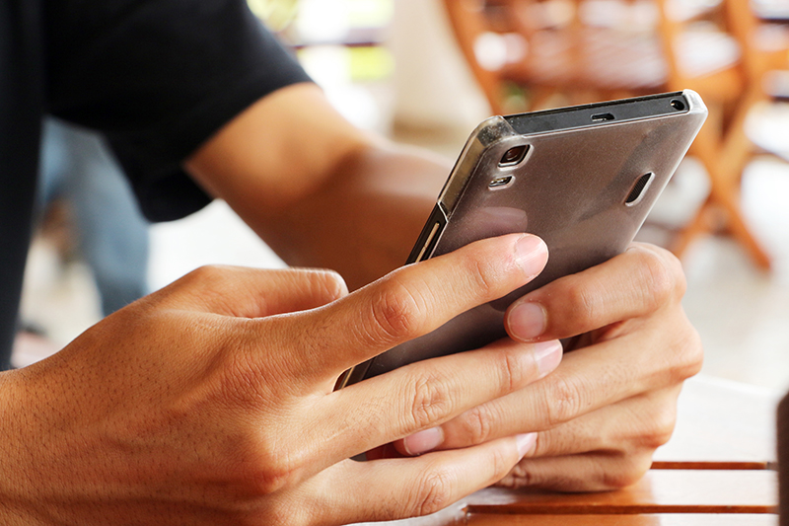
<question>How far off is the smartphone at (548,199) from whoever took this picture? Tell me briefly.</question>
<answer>Around 33.1 centimetres.</answer>
